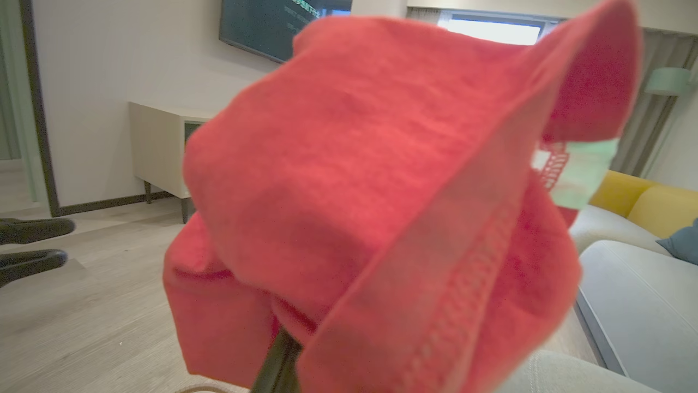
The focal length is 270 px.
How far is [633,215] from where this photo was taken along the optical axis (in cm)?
206.1

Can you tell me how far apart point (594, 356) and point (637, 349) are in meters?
0.252

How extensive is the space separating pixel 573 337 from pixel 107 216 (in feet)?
6.828

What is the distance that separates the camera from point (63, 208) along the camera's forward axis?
1113 mm

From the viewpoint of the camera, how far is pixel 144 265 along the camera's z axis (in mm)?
968

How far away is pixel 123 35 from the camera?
110.8cm

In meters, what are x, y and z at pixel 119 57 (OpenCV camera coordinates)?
(-0.982, -0.596, 1.119)

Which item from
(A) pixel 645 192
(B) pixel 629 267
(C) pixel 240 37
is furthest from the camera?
(A) pixel 645 192

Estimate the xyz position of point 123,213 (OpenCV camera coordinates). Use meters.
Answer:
(-1.077, 0.081, 1.268)

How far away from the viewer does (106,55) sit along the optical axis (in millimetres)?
1078

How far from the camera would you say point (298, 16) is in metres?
1.879

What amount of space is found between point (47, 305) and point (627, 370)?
1707 mm

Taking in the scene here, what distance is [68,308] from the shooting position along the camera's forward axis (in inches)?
28.57

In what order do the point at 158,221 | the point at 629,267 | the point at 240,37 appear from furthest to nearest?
the point at 240,37 → the point at 158,221 → the point at 629,267

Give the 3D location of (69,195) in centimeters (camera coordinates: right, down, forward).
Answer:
(-120.5, -0.5, 112.1)

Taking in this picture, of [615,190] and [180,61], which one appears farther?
[615,190]

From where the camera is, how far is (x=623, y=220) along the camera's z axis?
172.3cm

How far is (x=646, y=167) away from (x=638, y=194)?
110.3cm

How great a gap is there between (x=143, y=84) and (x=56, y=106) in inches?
13.68

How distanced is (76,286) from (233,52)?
1.388 metres

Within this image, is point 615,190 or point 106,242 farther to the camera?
point 615,190

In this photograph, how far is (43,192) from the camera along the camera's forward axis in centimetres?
104.1
